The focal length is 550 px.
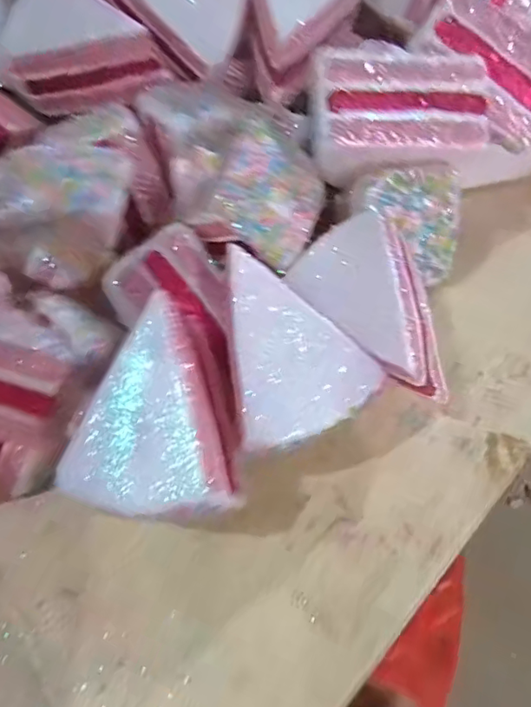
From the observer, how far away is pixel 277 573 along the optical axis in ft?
0.767

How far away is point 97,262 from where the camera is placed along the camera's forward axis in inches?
10.64

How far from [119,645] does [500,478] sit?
0.592 ft

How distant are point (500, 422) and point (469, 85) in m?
0.179

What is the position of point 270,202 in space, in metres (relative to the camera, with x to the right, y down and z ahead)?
(0.002, -0.074, 0.265)

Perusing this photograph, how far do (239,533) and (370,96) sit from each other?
0.747ft

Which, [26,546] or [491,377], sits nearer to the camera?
[26,546]

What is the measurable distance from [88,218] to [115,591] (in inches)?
6.53

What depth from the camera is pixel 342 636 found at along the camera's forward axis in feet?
0.709

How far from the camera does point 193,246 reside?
0.919 feet

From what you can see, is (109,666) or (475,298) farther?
(475,298)

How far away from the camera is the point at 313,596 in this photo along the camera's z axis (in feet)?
0.745

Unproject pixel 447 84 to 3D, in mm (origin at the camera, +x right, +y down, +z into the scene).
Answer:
(97, -144, 292)

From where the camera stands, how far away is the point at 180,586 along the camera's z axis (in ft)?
0.763

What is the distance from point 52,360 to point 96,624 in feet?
0.365

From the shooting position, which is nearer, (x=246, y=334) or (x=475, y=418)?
(x=246, y=334)

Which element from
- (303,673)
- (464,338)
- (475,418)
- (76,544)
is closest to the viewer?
(303,673)

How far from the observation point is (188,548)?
24.1cm

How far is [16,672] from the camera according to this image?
0.221 meters

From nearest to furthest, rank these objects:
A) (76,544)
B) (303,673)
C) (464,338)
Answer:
(303,673) < (76,544) < (464,338)

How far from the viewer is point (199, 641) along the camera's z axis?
0.220m

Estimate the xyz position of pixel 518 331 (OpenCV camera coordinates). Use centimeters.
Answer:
(14.1, -1.2, 30.5)

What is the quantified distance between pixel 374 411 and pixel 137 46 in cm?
25.3
